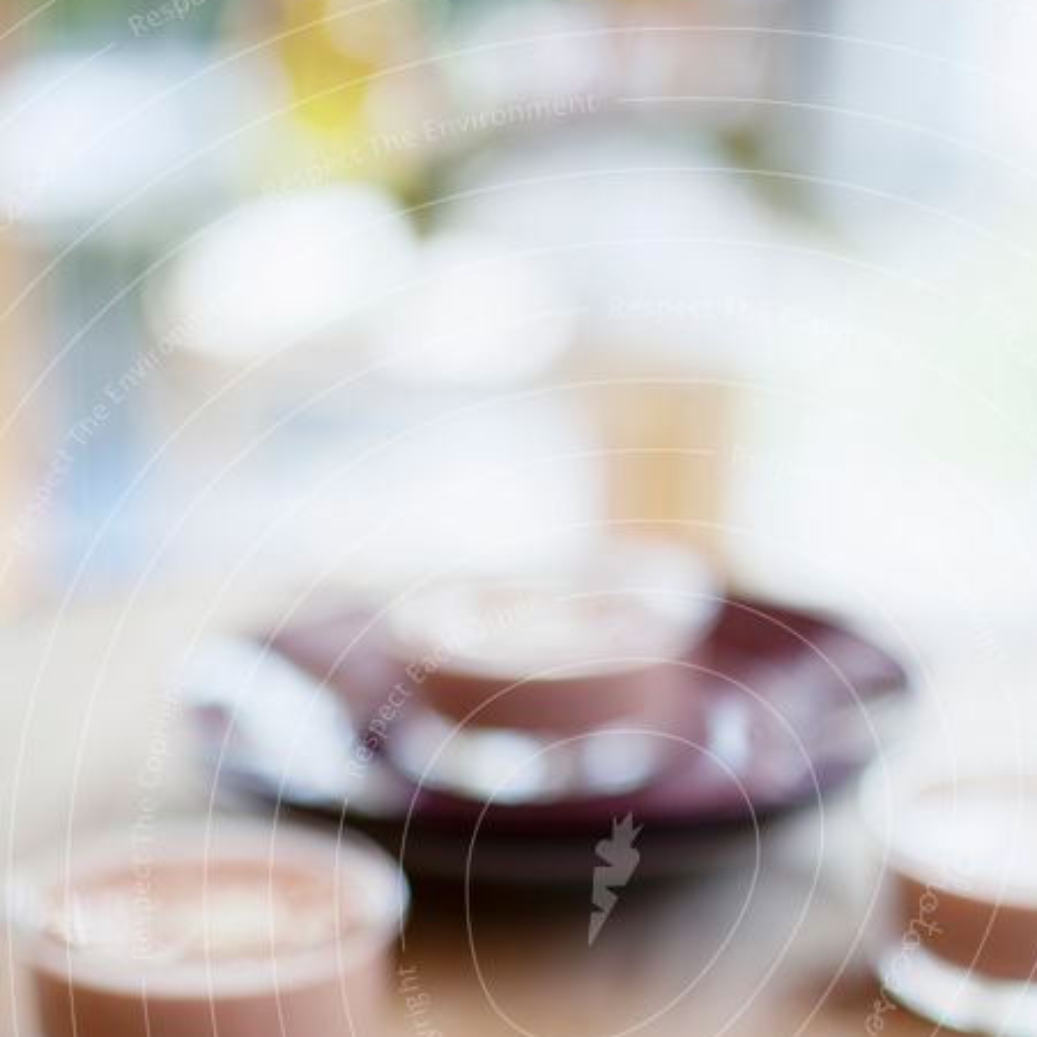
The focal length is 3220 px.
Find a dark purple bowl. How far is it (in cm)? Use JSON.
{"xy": [686, 815], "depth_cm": 71.4}
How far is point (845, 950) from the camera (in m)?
0.733
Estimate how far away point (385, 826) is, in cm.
71.5
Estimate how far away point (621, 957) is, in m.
0.726
